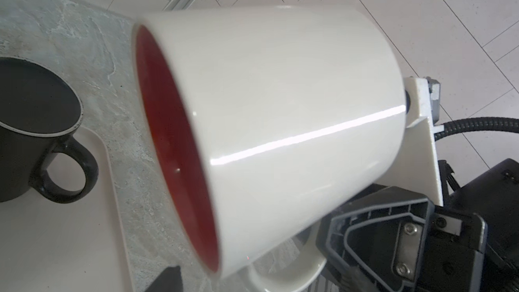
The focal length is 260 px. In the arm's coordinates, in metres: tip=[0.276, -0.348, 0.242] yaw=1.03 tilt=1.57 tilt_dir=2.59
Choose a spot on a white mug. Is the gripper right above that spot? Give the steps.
White mug: at (272, 89)
Where the gripper would land: below the picture
Offset right in the picture ~ -0.041 m
Offset up in the picture ~ 0.014 m
Picture right, in the arm's axes = (cos(yaw), sin(yaw)) = (cos(1.03), sin(1.03)) = (0.515, 0.857)
Picture up, in the arm's axes = (-sin(yaw), cos(yaw)) = (-0.857, 0.515)
Move = offset right * picture right + offset up * picture up = -0.041 * (0.515, 0.857) + 0.014 * (-0.857, 0.515) = (-0.033, -0.028) m
Target = tip + move = (0.276, -0.348) + (-0.033, -0.028) = (0.243, -0.376) m
Length of the move = sqrt((-0.033)**2 + (-0.028)**2) = 0.043 m
Lined up (within 0.02 m)? 0.043 >= 0.02, so no
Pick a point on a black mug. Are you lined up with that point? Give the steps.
Black mug: at (11, 116)
Where the gripper would land: below the picture
Offset right in the picture ~ -0.132 m
Offset up in the picture ~ 0.123 m
Picture right, in the arm's axes = (cos(yaw), sin(yaw)) = (cos(1.03), sin(1.03)) = (0.515, 0.857)
Picture up, in the arm's axes = (-sin(yaw), cos(yaw)) = (-0.857, 0.515)
Move = offset right * picture right + offset up * picture up = -0.132 * (0.515, 0.857) + 0.123 * (-0.857, 0.515) = (-0.173, -0.050) m
Target = tip + move = (0.276, -0.348) + (-0.173, -0.050) = (0.103, -0.398) m
Length of the move = sqrt((-0.173)**2 + (-0.050)**2) = 0.180 m
Lined up (within 0.02 m)? 0.180 >= 0.02, so no
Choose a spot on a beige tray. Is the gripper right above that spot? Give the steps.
Beige tray: at (14, 274)
Where the gripper would land: below the picture
Offset right in the picture ~ -0.060 m
Offset up in the picture ~ 0.088 m
Picture right, in the arm's axes = (cos(yaw), sin(yaw)) = (cos(1.03), sin(1.03)) = (0.515, 0.857)
Picture up, in the arm's axes = (-sin(yaw), cos(yaw)) = (-0.857, 0.515)
Move = offset right * picture right + offset up * picture up = -0.060 * (0.515, 0.857) + 0.088 * (-0.857, 0.515) = (-0.106, -0.006) m
Target = tip + move = (0.276, -0.348) + (-0.106, -0.006) = (0.170, -0.354) m
Length of the move = sqrt((-0.106)**2 + (-0.006)**2) = 0.106 m
Lined up (within 0.02 m)? 0.106 >= 0.02, so no
